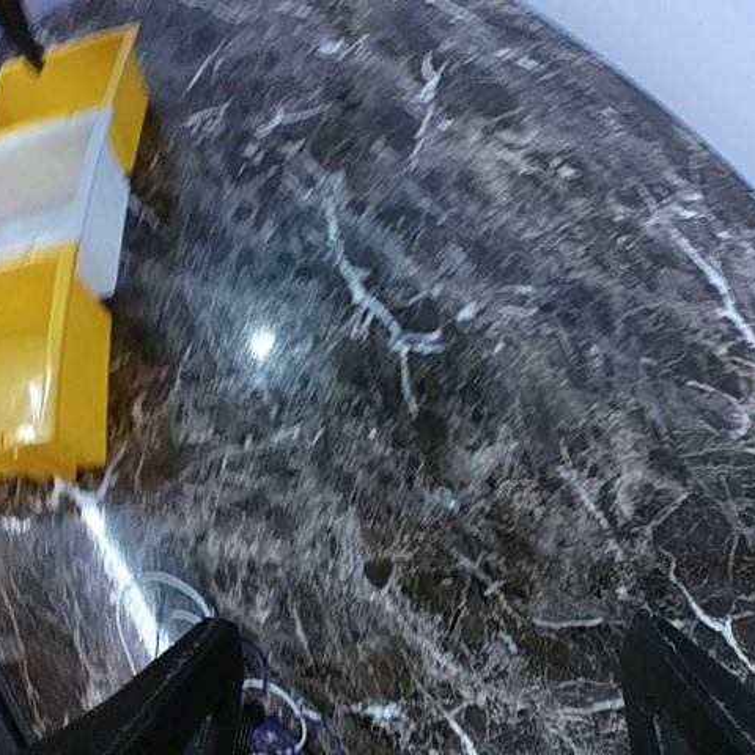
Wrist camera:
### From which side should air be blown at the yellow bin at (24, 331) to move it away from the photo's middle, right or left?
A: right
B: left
A

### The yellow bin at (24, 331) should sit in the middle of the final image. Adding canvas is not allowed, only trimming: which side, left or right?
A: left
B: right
B

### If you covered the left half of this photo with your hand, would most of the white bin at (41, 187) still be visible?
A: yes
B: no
B

